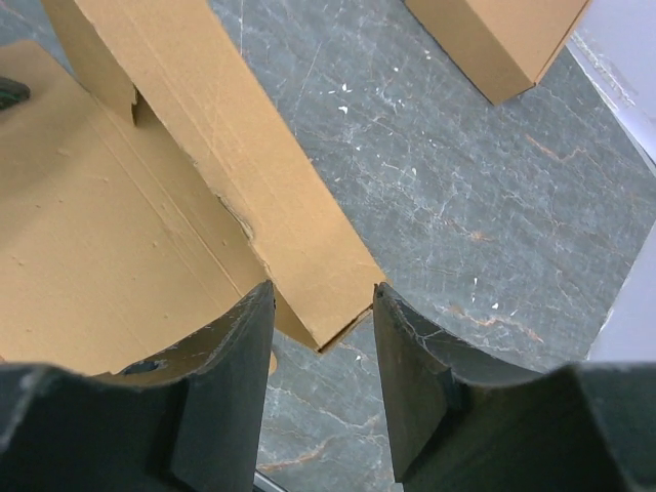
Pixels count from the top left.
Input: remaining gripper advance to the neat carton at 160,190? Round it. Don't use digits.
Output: Nineteen centimetres.
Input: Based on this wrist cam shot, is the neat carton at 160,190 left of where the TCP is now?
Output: Yes.
